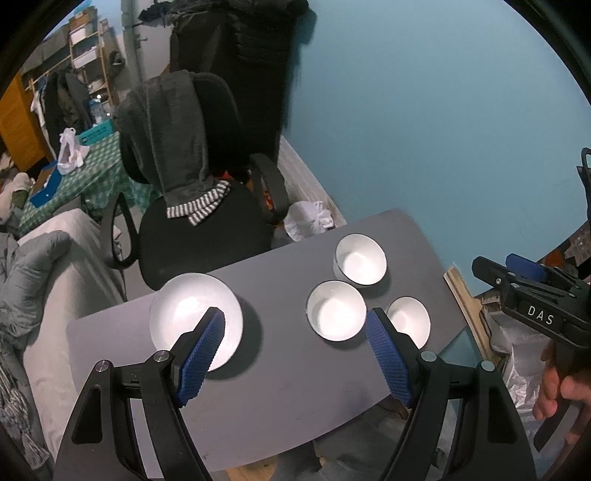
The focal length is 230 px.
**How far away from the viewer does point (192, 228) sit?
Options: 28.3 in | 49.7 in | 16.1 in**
28.3 in

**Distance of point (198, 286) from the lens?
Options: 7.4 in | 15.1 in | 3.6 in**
15.1 in

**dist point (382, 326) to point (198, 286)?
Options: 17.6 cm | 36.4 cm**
36.4 cm

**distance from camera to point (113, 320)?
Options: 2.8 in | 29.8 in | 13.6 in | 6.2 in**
13.6 in

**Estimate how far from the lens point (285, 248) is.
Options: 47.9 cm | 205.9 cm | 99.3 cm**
47.9 cm

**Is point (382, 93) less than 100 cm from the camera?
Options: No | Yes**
Yes

